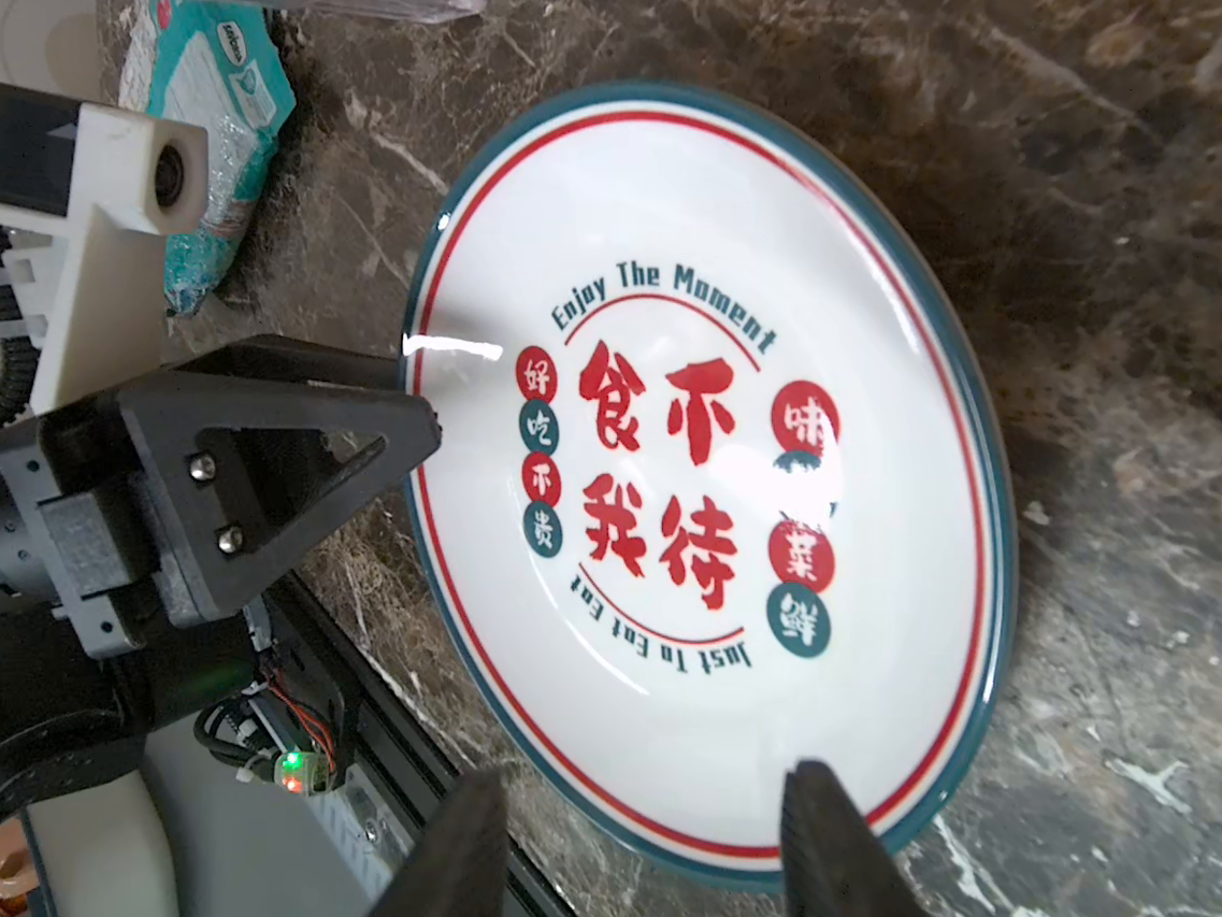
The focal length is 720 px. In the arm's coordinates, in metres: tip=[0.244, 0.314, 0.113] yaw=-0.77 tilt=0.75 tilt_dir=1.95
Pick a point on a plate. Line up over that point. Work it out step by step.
Plate: at (714, 489)
Spot straight below the gripper: (891, 577)
Gap right in the picture ≈ -0.052 m
Gap up in the picture ≈ 0.007 m
Picture right, in the arm's axes = (cos(yaw), sin(yaw)) = (cos(-0.77), sin(-0.77)) = (0.718, -0.696)
Picture up, in the arm's axes = (-sin(yaw), cos(yaw)) = (0.696, 0.718)
Move = gap right × picture right + gap up × picture up = -0.052 × (0.718, -0.696) + 0.007 × (0.696, 0.718) = (-0.032, 0.041) m
New position = tip + move = (0.244, 0.314) + (-0.032, 0.041) = (0.212, 0.355) m
Length of the move = √((-0.032)² + 0.041²) = 0.052 m
Lined up already (within 0.02 m)? 0.052 ≥ 0.02, so no
